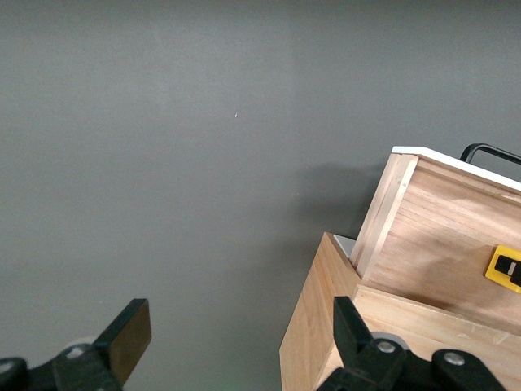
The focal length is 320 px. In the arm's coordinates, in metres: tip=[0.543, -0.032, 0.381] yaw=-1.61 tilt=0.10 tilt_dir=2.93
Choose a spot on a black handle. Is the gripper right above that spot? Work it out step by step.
Black handle: at (473, 148)
Spot straight below the gripper: (260, 193)
Gap right in the image ≈ 0.268 m
Gap up in the image ≈ 0.075 m
Image right, in the arm's axes = (cos(yaw), sin(yaw)) = (cos(-1.61), sin(-1.61)) = (-0.039, -0.999)
Image up, in the arm's axes = (-sin(yaw), cos(yaw)) = (0.999, -0.039)
Move = gap right · image right + gap up · image up = 0.268 · (-0.039, -0.999) + 0.075 · (0.999, -0.039) = (0.064, -0.271) m
Target = tip + move = (0.543, -0.032) + (0.064, -0.271) = (0.607, -0.303) m
Distance to move = √(0.064² + (-0.271)²) = 0.278 m
Lined up (within 0.02 m)? 0.278 ≥ 0.02, so no
